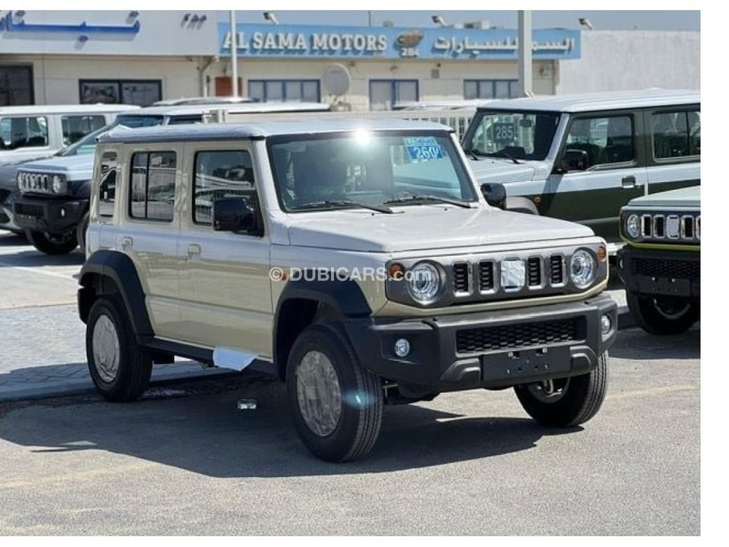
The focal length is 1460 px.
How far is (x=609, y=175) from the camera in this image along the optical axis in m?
14.4

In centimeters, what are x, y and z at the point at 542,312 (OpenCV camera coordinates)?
(93, 20, 763)

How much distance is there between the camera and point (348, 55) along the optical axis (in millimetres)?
40216

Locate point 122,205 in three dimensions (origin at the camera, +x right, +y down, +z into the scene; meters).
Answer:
(-1.59, -0.45, 9.63)

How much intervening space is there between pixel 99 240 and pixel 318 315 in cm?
241

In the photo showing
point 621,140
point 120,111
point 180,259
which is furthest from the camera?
point 120,111

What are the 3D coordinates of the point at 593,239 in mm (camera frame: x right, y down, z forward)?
(1242, -186, 7954)

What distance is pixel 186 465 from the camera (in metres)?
7.81

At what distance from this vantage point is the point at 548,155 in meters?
14.2

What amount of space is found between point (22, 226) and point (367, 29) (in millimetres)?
23449

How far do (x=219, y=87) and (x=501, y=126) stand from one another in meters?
23.8

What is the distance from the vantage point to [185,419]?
29.9 feet

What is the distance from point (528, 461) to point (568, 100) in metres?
7.51

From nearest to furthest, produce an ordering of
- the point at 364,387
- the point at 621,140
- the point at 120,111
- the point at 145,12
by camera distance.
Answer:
the point at 364,387, the point at 621,140, the point at 120,111, the point at 145,12

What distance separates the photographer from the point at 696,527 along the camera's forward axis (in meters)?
6.34

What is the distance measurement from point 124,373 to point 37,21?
85.6ft

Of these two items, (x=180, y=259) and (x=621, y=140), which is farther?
(x=621, y=140)

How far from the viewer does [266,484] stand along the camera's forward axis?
7320mm

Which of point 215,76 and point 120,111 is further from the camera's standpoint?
point 215,76

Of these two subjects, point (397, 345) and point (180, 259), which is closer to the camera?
point (397, 345)

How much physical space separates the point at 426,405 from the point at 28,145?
1332 centimetres

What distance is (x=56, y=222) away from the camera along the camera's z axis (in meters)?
17.6

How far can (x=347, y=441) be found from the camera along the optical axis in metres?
7.55
